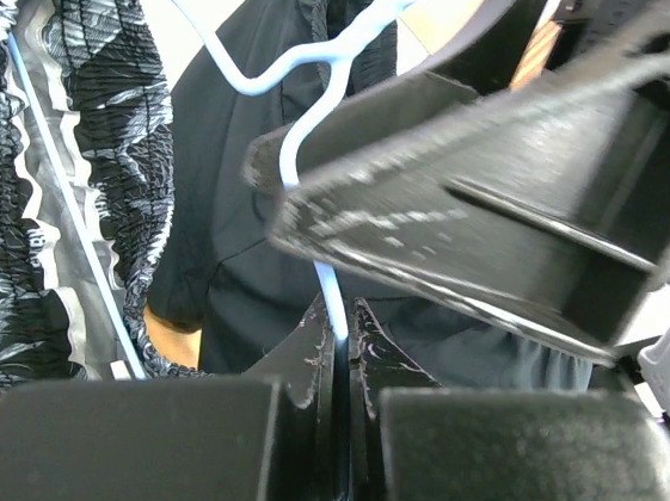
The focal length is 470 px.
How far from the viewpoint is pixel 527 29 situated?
0.145m

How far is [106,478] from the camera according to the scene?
0.102 ft

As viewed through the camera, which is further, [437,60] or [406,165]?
[437,60]

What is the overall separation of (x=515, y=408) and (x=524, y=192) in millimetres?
68

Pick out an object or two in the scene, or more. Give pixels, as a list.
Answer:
- shorts [75,191]

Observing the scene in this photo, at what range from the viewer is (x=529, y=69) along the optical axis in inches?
6.14

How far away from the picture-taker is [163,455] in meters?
0.032

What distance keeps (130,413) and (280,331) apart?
35.6 centimetres

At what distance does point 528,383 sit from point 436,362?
58 mm

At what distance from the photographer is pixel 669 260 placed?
0.303ft

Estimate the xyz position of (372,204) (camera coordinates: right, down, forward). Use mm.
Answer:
(7, -9, 86)

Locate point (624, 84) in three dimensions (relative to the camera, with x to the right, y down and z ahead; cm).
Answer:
(5.3, -3.1, 8.3)

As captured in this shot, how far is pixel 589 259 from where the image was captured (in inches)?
4.08

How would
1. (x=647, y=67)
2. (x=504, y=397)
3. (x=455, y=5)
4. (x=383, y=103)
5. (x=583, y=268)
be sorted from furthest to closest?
(x=455, y=5) → (x=383, y=103) → (x=583, y=268) → (x=647, y=67) → (x=504, y=397)

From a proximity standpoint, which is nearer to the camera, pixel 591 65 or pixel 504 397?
pixel 504 397

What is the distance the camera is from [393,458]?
0.107ft

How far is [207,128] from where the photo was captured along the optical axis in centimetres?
42.5

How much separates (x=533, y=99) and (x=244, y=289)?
340mm
